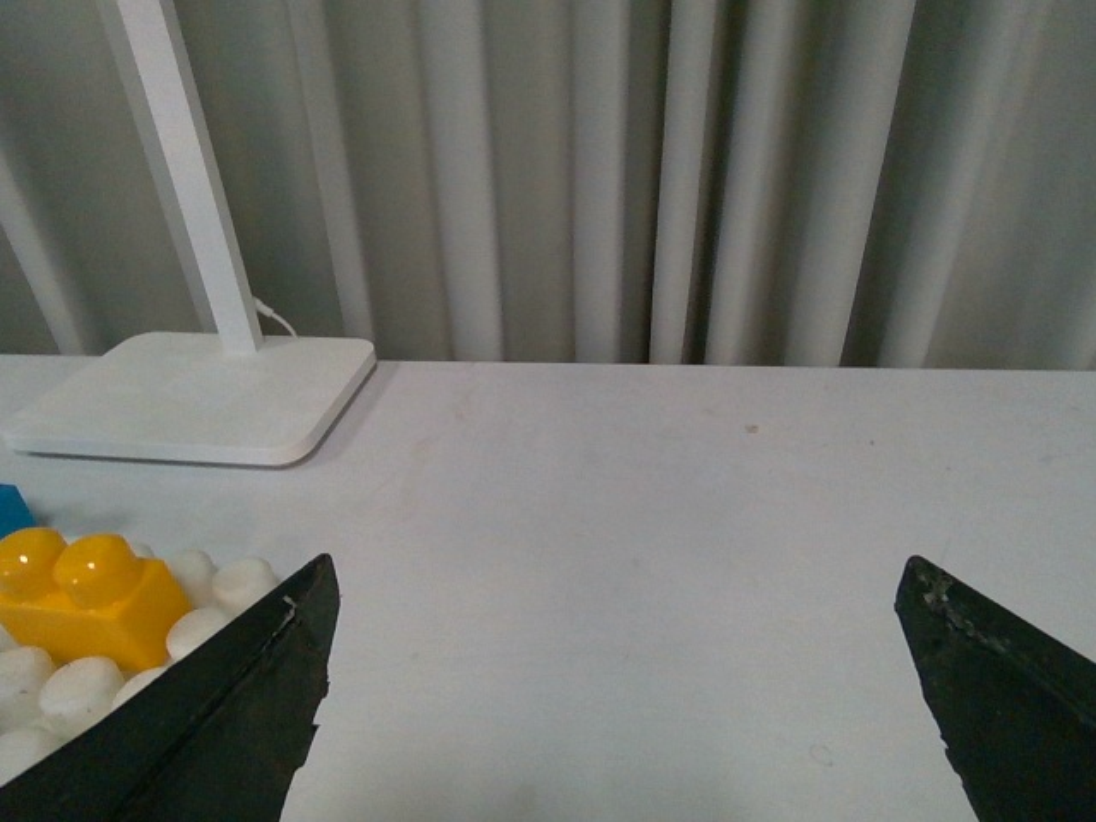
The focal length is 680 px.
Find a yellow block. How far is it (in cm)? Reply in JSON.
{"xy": [86, 598], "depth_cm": 24.1}
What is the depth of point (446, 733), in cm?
26.2
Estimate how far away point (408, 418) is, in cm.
47.2
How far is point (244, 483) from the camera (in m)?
0.409
